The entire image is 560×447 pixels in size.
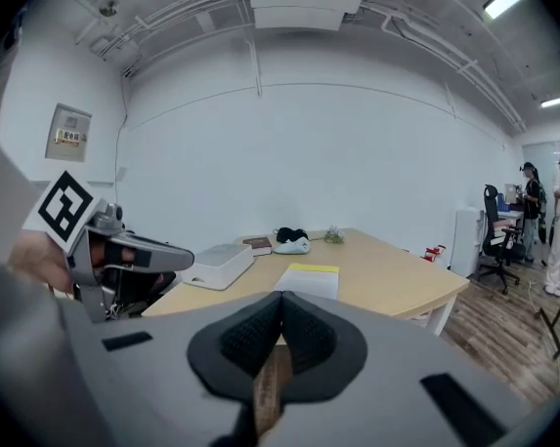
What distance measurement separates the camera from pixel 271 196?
122.5cm

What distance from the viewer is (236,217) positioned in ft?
4.119

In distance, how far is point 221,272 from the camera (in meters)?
0.440

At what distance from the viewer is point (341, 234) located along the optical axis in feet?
2.711

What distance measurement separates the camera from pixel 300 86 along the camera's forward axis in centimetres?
107.1

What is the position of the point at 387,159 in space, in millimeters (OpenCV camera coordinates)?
(1022, -612, 1143)

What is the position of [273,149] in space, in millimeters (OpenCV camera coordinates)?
(-60, -625, 1167)

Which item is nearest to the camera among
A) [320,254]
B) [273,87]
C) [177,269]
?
[177,269]

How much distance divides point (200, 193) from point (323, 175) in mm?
1102

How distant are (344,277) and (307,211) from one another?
0.830 metres

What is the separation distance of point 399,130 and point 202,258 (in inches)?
76.45

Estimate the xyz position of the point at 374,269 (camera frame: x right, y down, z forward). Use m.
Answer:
(0.350, 0.174, 0.475)

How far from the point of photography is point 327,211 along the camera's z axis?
123.2 cm

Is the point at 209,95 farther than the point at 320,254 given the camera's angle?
Yes

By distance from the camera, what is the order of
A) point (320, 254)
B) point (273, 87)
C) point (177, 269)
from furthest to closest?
point (273, 87) → point (320, 254) → point (177, 269)

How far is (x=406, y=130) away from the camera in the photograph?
1.081 meters

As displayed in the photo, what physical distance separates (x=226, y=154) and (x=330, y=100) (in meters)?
1.092

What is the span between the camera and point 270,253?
0.772 m

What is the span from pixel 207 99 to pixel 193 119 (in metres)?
0.249

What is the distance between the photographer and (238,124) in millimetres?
1140

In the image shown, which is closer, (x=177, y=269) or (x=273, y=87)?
(x=177, y=269)

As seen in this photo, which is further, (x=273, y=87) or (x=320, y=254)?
(x=273, y=87)

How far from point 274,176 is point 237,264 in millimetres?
870
